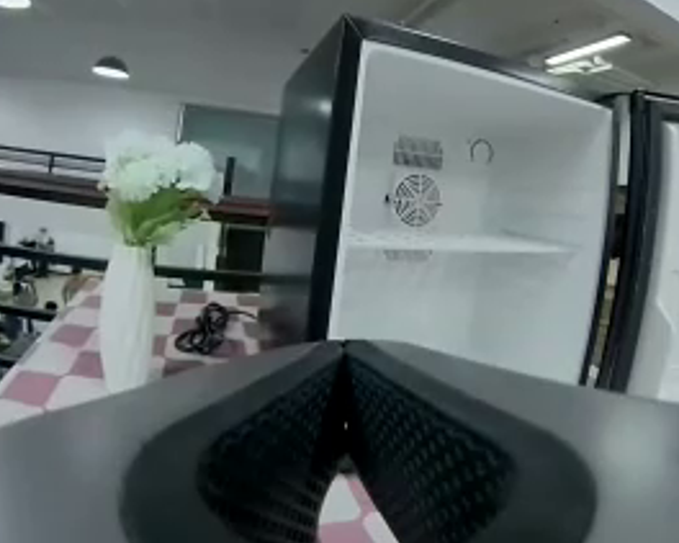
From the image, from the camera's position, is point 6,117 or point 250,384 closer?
point 250,384

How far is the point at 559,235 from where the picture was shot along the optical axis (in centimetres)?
53.5

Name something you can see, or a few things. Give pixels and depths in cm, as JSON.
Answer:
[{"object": "fridge", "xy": [469, 243], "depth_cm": 46.3}]

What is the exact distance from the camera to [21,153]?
4.947 meters

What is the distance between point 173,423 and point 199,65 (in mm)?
5607

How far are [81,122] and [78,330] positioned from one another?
6037 millimetres

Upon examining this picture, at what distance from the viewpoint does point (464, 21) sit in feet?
11.454

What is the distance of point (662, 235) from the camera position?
1.379 feet

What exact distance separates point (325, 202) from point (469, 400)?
277mm

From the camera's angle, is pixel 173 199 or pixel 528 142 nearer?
pixel 173 199

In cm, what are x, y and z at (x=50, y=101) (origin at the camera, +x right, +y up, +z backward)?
(-453.2, 232.5, -477.4)

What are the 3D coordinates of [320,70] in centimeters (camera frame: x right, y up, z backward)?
(-2.1, 20.7, -36.5)

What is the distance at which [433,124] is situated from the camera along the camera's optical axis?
56.9 centimetres

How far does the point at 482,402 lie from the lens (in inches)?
3.16

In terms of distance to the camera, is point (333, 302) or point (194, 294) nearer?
point (333, 302)

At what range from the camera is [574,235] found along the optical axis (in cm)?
50.8

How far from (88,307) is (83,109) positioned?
5.936 metres

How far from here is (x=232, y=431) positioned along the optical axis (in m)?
0.076
